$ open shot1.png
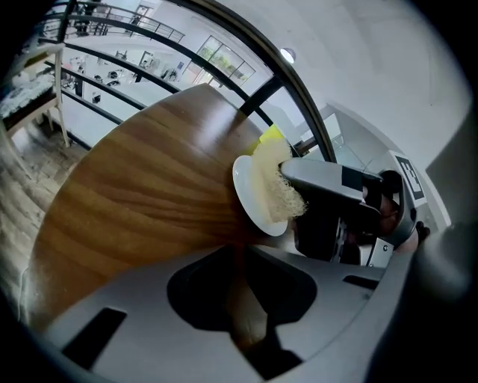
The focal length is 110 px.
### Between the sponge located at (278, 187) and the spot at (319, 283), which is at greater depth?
The sponge located at (278, 187)

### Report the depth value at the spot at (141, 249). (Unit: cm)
5.7 cm

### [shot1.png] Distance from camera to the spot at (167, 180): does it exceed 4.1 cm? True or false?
True

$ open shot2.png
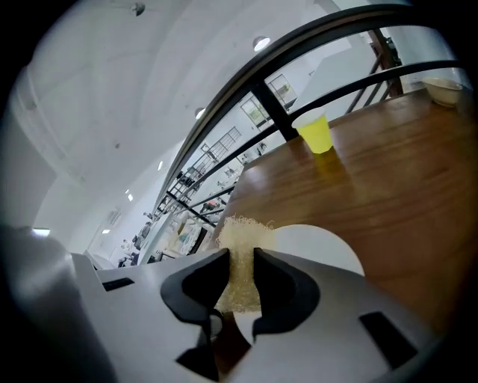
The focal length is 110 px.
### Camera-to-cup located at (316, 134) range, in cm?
17.2 cm

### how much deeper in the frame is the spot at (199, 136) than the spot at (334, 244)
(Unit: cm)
39.6 cm

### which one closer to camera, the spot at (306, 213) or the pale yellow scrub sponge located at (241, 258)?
The pale yellow scrub sponge located at (241, 258)

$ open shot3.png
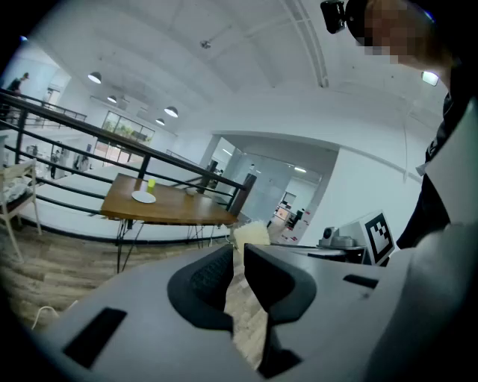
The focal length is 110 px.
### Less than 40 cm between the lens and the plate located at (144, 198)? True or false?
False

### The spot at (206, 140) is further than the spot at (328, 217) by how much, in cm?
250.1 cm

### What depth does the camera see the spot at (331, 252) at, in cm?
9.7 cm

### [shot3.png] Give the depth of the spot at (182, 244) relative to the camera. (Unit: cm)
146.1 cm

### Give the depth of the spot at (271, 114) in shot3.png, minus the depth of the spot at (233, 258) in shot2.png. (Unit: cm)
214.6 cm

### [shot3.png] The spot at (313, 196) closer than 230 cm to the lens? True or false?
False

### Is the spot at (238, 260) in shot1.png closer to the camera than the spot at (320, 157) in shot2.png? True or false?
True

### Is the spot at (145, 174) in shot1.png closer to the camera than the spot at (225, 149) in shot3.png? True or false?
True

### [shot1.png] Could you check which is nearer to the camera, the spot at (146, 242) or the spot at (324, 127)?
The spot at (146, 242)

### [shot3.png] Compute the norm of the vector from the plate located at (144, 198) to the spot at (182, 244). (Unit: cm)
112.9 cm

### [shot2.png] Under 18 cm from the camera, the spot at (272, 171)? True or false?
False

